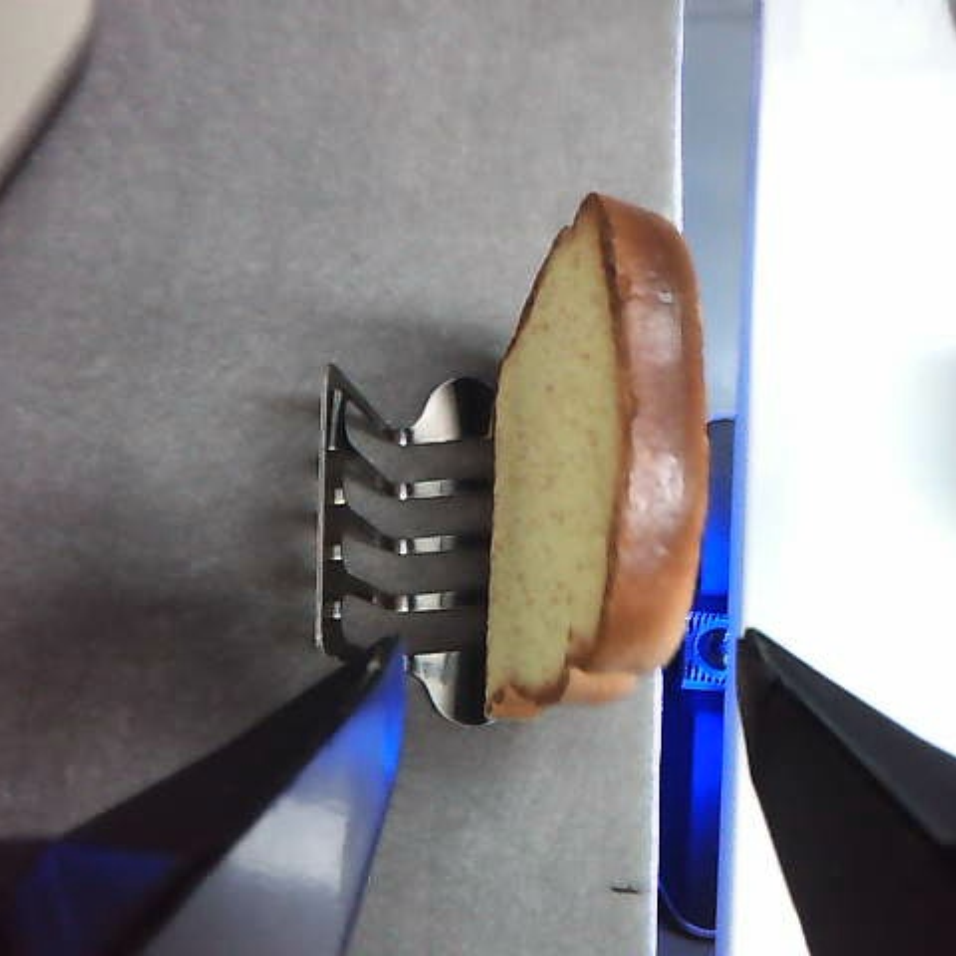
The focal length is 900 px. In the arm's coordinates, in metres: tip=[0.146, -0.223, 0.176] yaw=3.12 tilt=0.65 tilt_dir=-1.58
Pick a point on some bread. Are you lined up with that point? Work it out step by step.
Bread: at (600, 399)
Where the gripper would land, going straight down: (586, 728)
Error right in the picture ≈ 0.005 m
Error up in the picture ≈ 0.058 m
Picture right, in the arm's axes = (cos(yaw), sin(yaw)) = (cos(3.12), sin(3.12)) = (-1.000, 0.022)
Picture up, in the arm's axes = (-sin(yaw), cos(yaw)) = (-0.022, -1.000)
Move = error right * picture right + error up * picture up = 0.005 * (-1.000, 0.022) + 0.058 * (-0.022, -1.000) = (-0.006, -0.058) m
Target = tip + move = (0.146, -0.223) + (-0.006, -0.058) = (0.140, -0.281) m
Distance to move = sqrt((-0.006)^2 + (-0.058)^2) = 0.058 m
Lined up (within 0.02 m)? 0.058 >= 0.02, so no
